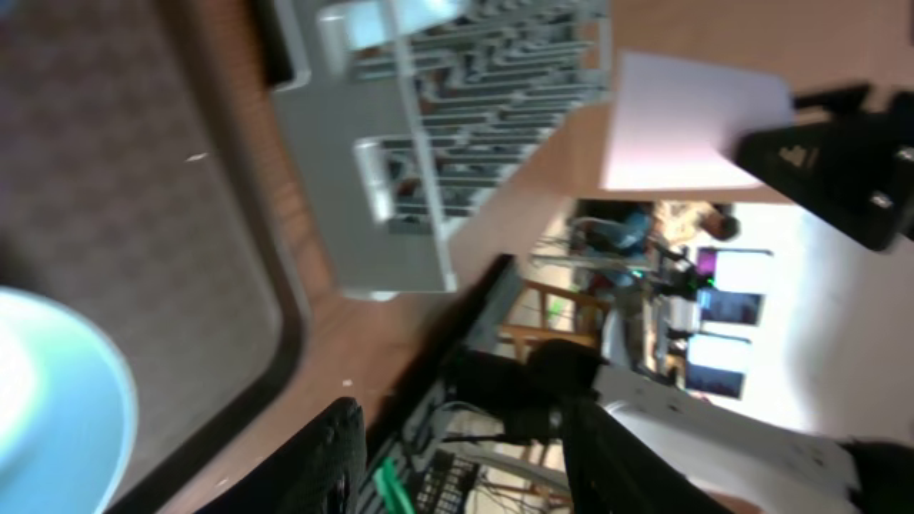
How far does the hand need to go straight ahead to be even with the light blue cup at <67, 391> (cm)?

7.3

Is the light blue cup at <67, 391> positioned to the left or right of the gripper in this frame?

left

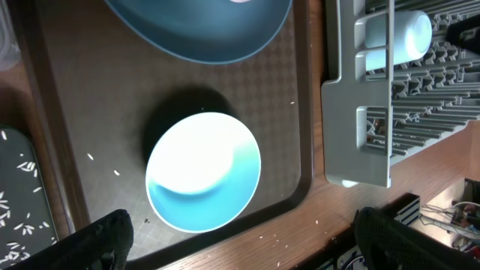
How far does the hand need to go straight ahead to be even with the blue plate at <202, 176> (cm)?

16.4

Is the brown serving tray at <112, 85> positioned to the left or right of the gripper in this frame?

left

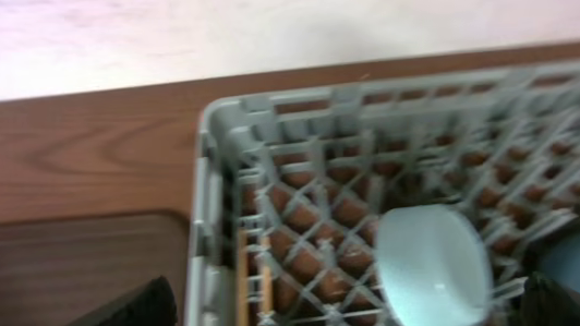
How far does the hand need to go straight ahead to be even with the large grey pegged plastic crate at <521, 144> (cm)?

32.8

Is the large grey pegged plastic crate positioned to the left or right of the gripper in this frame?

right

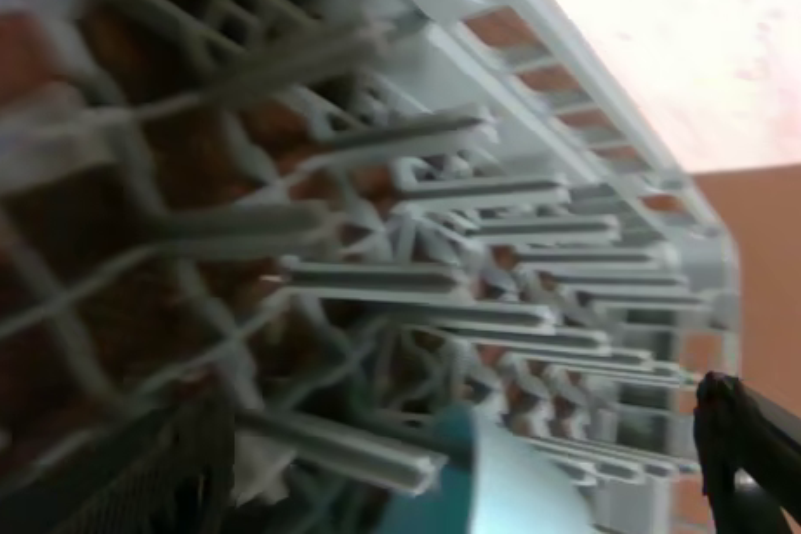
How far does the hand need to go straight ahead to be even with the large grey pegged plastic crate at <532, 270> (cm)?

23.3

Is the large grey pegged plastic crate positioned to the left or right of the gripper in this frame?

right

